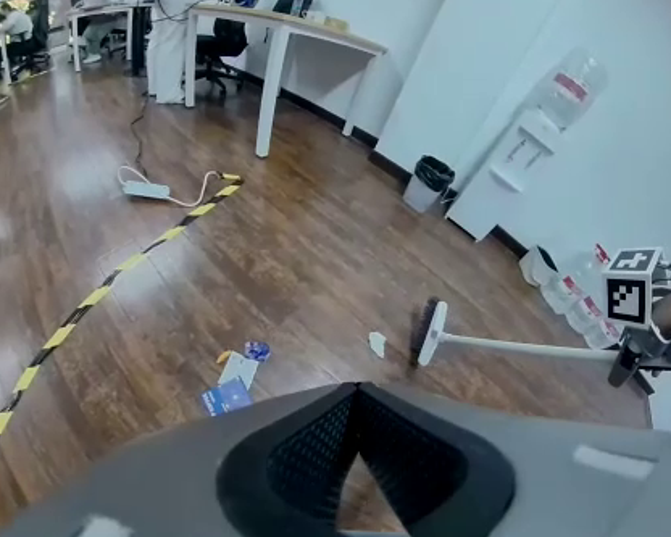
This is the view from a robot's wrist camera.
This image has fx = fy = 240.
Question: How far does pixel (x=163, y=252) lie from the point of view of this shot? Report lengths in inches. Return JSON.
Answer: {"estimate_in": 31.4}

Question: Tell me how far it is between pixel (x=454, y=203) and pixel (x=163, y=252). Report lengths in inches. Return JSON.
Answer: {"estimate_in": 63.7}

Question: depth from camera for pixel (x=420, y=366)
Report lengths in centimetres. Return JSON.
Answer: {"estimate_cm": 82.8}

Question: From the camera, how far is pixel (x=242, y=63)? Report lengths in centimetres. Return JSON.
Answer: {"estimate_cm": 212.1}

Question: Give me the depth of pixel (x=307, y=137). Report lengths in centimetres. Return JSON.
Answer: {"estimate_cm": 167.1}

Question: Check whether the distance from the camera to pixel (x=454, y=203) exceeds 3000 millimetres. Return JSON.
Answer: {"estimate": false}

